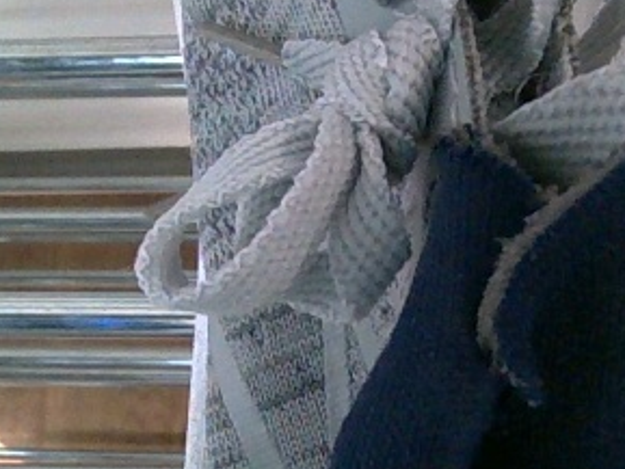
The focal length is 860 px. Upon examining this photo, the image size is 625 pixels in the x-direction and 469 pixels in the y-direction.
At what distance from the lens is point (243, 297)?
0.271ft

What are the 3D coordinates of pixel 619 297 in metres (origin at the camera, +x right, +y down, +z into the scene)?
(0.023, 0.005, 0.062)

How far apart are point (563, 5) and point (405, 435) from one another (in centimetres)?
4.7

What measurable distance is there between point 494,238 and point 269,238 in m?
0.02

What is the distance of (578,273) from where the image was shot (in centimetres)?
6.1

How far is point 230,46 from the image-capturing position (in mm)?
123

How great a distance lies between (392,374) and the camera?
6.3cm

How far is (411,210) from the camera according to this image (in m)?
0.08

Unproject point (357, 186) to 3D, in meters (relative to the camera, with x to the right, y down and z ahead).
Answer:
(0.004, -0.004, 0.080)

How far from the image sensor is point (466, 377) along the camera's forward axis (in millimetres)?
61

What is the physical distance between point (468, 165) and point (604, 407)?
2.1 centimetres

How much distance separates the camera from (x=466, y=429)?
0.06m

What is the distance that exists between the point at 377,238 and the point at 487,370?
21 millimetres

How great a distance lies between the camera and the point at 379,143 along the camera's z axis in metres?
0.08

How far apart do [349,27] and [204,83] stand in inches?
1.30

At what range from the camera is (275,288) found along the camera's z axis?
0.08m

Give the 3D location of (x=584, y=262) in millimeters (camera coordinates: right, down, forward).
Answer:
(20, 2, 61)
